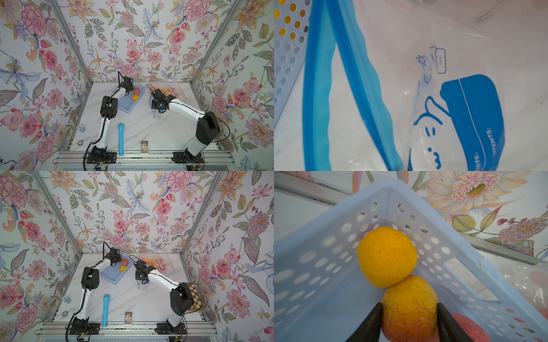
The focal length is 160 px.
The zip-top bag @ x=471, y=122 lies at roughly 20.2 cm from the camera.
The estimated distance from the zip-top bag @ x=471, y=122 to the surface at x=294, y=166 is 26.1 cm.
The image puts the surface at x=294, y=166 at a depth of 22.2 cm.
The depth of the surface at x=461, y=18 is 20.5 cm.
